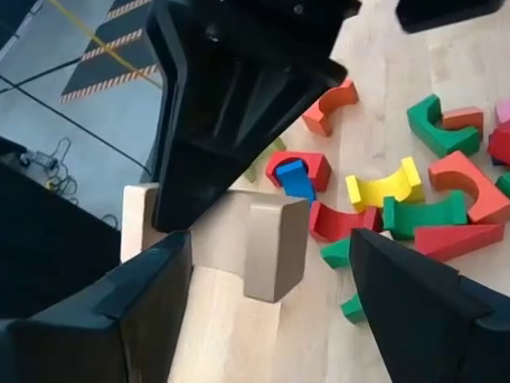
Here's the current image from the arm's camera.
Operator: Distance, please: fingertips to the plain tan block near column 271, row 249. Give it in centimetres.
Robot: 0.6 centimetres
